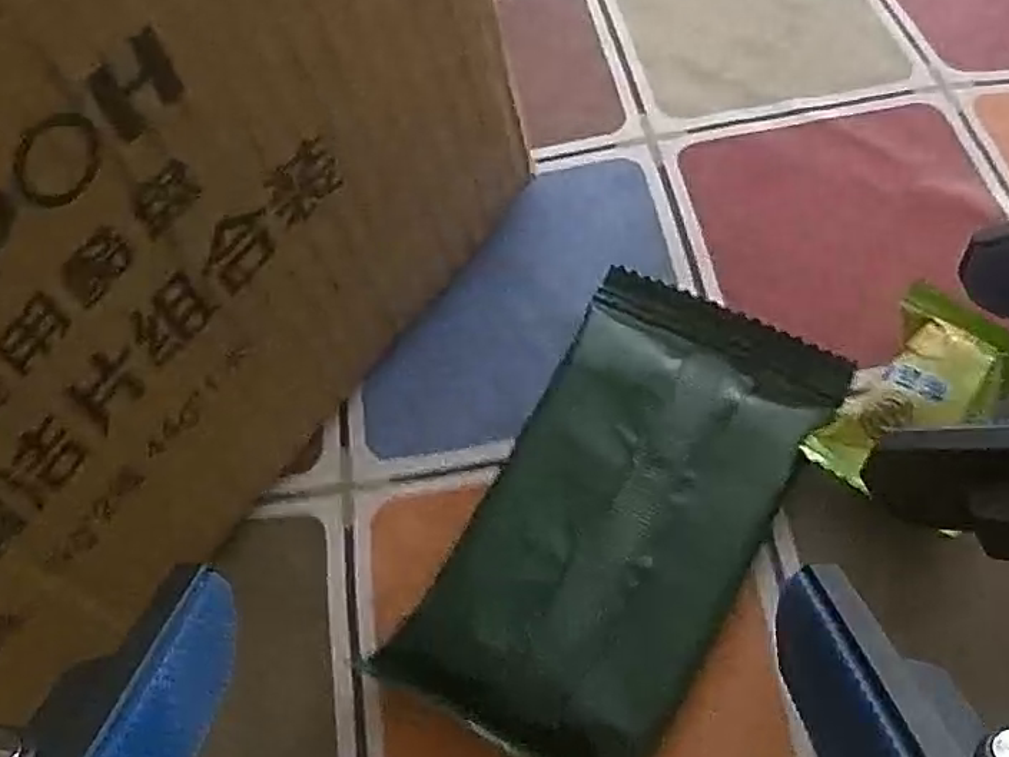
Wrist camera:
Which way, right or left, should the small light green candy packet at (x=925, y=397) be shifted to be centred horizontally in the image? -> Left.
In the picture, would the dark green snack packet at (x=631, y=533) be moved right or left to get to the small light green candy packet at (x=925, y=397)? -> Right.
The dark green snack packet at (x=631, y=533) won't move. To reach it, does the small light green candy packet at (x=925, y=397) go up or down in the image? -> Down.
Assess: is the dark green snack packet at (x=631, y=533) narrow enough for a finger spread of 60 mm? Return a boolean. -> True
